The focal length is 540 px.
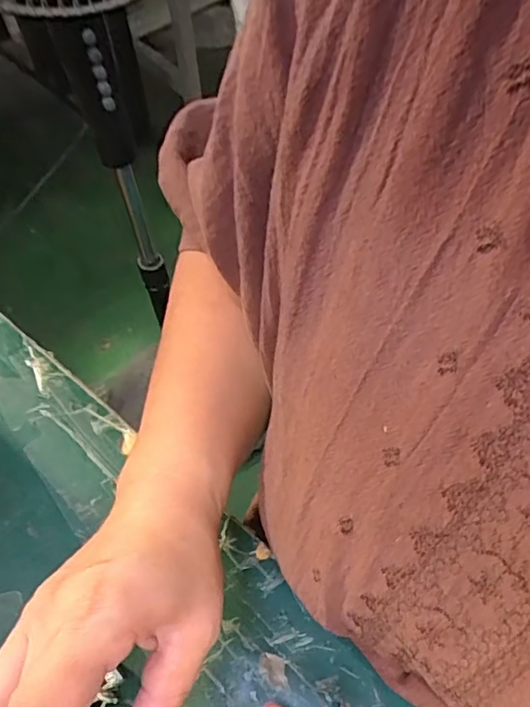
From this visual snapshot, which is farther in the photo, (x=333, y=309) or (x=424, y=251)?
(x=333, y=309)

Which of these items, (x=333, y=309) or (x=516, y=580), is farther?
(x=333, y=309)

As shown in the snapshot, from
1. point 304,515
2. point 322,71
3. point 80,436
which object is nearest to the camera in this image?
point 322,71

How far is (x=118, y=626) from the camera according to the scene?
17.6 cm

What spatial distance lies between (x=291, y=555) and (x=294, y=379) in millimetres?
77

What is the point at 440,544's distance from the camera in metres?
0.166

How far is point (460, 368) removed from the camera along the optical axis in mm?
164

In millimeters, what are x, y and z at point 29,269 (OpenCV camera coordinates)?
(-611, -162, 1665)

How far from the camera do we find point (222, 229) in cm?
28.0

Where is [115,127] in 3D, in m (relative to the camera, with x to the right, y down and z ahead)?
(-0.175, -0.243, 0.819)

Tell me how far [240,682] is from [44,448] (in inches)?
7.61

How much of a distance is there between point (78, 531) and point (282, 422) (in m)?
0.166

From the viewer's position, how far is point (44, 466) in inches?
13.58

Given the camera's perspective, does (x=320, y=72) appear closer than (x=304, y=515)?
Yes

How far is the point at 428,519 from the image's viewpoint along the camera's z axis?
0.168 metres

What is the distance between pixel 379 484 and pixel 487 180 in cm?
9.2

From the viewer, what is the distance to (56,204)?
1604mm

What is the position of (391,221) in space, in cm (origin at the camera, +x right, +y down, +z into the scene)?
(3.9, -3.3, 17.9)

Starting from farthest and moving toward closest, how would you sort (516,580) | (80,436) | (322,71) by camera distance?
1. (80,436)
2. (322,71)
3. (516,580)

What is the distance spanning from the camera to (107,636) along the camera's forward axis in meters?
0.172

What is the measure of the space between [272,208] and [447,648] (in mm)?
173

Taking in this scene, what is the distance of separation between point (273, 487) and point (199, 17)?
2.275 meters

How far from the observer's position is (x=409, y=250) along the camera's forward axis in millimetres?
176
